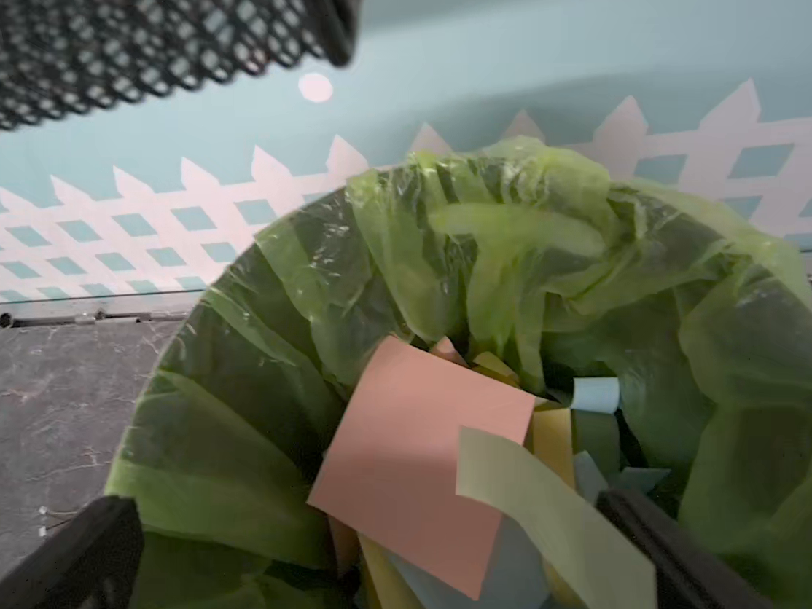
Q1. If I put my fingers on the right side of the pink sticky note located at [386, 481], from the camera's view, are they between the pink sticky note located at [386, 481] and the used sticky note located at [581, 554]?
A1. Yes

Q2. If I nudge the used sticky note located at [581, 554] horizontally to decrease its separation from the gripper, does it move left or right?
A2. Left

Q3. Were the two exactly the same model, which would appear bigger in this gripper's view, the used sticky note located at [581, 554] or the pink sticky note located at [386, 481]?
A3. The used sticky note

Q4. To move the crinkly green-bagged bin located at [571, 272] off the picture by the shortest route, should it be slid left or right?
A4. Right

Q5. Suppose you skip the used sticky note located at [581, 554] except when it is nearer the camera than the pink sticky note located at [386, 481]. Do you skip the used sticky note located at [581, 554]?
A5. No

